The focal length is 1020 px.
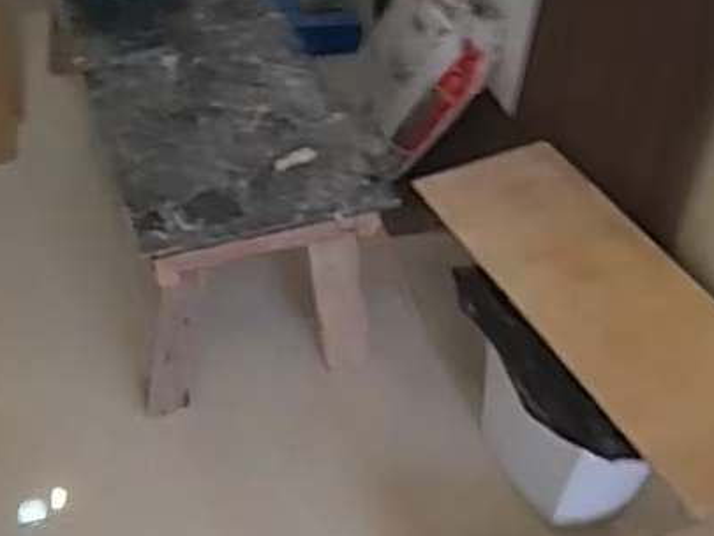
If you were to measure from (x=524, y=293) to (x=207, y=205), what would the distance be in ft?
1.494

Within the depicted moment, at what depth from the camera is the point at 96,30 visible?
1.644m

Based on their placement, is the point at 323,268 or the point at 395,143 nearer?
the point at 323,268

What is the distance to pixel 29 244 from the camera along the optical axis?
6.716 ft

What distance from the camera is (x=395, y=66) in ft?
6.303

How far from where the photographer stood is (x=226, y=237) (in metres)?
1.421

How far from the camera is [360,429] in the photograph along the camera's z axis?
1.742 meters

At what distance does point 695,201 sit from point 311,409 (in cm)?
71.1

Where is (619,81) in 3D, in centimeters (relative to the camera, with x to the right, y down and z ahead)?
(38.3, -27.5, 153.0)

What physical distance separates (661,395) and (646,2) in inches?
21.66

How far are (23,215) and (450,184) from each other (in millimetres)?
937

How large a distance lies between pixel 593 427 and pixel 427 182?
473mm

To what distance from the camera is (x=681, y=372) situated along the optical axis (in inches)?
49.88

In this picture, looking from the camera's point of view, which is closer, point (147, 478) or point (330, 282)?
point (330, 282)

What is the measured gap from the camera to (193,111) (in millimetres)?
1577

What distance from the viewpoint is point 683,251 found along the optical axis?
1.518 meters

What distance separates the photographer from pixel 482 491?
167.6 centimetres

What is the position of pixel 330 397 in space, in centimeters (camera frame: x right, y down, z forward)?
(-4.7, 21.8, 176.6)

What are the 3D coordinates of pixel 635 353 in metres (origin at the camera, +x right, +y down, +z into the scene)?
(0.339, 0.102, 1.309)

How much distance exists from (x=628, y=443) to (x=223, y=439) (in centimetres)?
78.4

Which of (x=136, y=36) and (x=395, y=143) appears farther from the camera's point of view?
(x=395, y=143)
